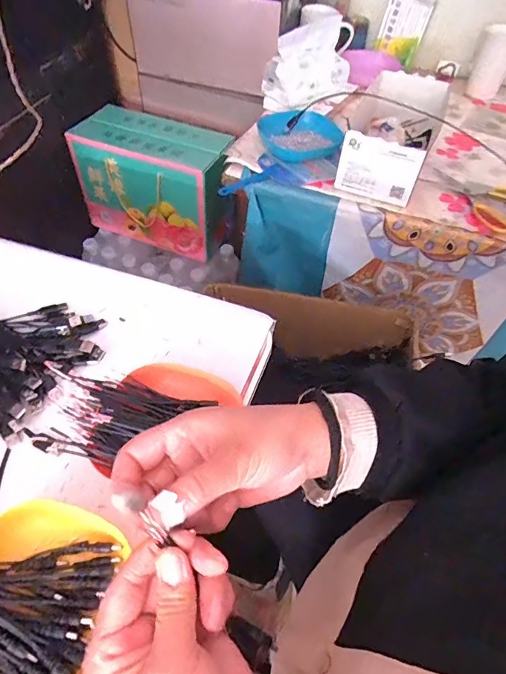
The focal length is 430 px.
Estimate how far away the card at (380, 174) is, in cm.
65.5
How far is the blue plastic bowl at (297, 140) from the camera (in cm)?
76.1
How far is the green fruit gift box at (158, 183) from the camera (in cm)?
99.6
